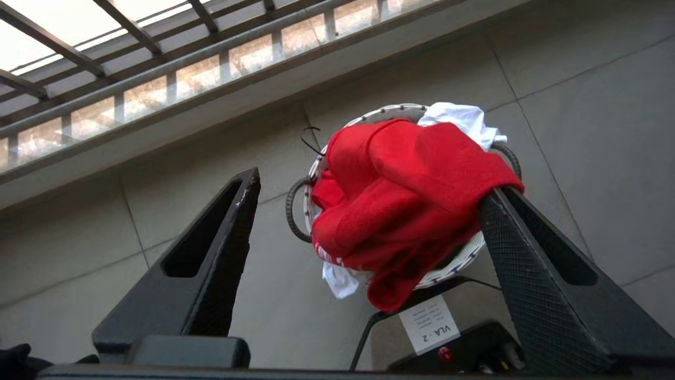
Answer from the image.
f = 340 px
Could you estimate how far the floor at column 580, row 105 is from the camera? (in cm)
102.6 centimeters.
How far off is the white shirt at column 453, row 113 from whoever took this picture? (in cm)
66.0 centimeters.
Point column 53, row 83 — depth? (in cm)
74.6 centimeters.
